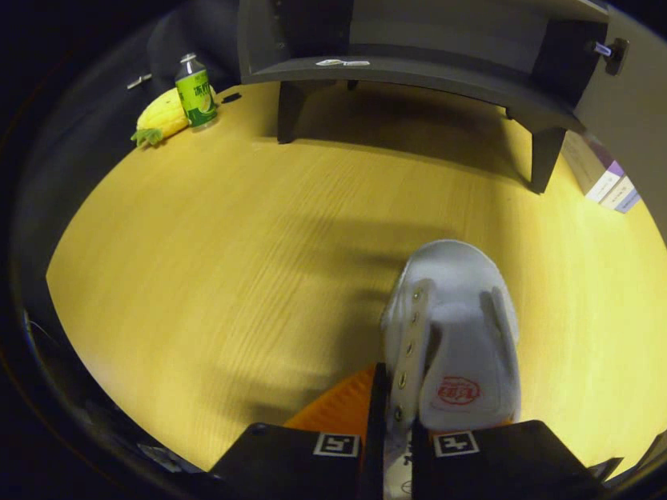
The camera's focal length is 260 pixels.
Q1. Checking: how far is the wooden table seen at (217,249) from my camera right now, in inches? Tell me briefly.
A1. Approximately 9.7 in.

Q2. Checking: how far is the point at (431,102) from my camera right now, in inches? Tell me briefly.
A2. Approximately 15.5 in.

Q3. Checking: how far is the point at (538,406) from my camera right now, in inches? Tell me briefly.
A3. Approximately 4.6 in.

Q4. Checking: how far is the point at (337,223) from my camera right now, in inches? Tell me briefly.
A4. Approximately 9.4 in.

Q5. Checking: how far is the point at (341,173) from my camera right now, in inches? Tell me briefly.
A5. Approximately 11.0 in.

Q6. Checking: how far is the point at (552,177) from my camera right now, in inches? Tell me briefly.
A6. Approximately 10.0 in.

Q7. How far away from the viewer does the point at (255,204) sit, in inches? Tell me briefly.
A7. Estimated at 10.7 in.

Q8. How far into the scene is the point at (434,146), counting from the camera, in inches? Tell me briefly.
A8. 11.8 in or so.

